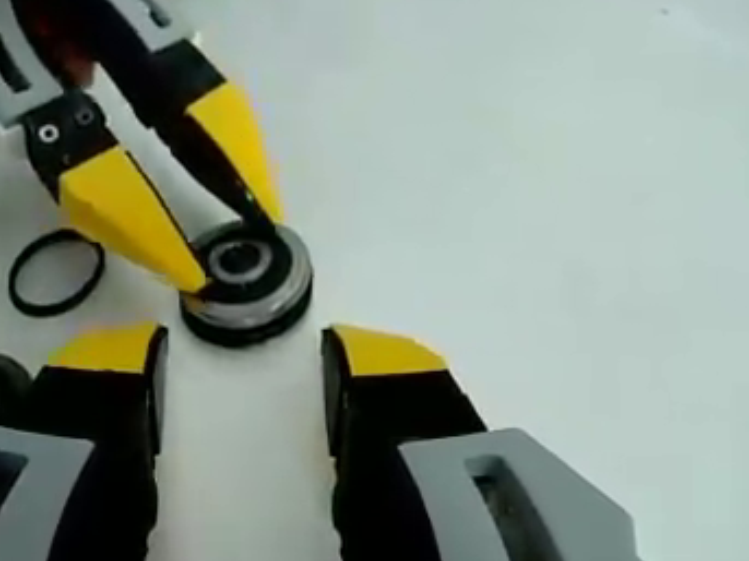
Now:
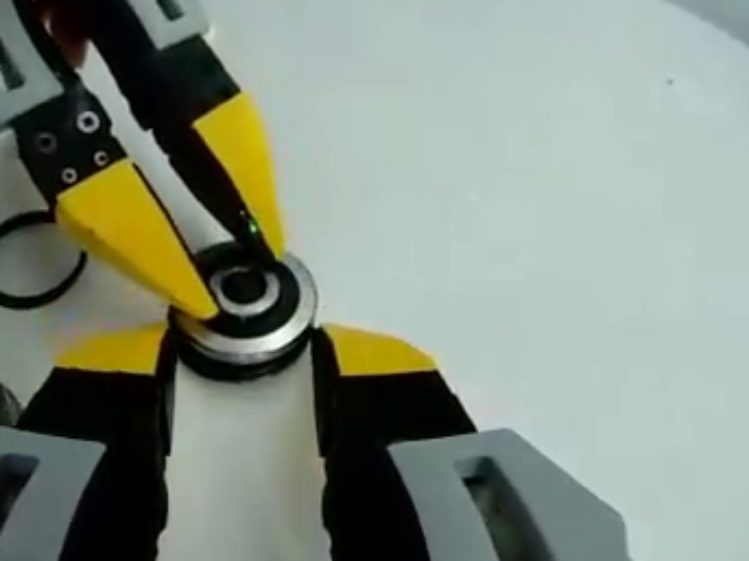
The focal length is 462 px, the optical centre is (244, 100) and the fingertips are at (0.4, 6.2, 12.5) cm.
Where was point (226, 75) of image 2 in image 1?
[212, 67]
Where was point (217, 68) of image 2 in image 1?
[204, 63]
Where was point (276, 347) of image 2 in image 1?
[274, 308]
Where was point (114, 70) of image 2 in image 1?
[118, 83]
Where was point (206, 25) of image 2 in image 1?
[193, 30]
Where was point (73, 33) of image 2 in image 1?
[82, 59]
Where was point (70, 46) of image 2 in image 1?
[80, 70]
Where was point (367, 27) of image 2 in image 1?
[354, 17]
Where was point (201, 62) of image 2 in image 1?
[190, 58]
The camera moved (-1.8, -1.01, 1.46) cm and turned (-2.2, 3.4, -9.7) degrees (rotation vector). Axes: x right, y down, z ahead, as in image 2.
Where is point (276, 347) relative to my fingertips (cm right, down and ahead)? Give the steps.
Match in image 1: (274, 308)
Lens distortion: too large to triangulate
Depth ≈ 10.8 cm
Right of the camera ≈ 0.8 cm
Down from the camera ≈ 6.4 cm
Offset = (right, down, depth) − fingertips = (0.8, 6.4, 10.8) − (0.4, 6.2, 12.5) = (0.4, 0.2, -1.7) cm
If I closed now, would that point be between the fingertips? yes
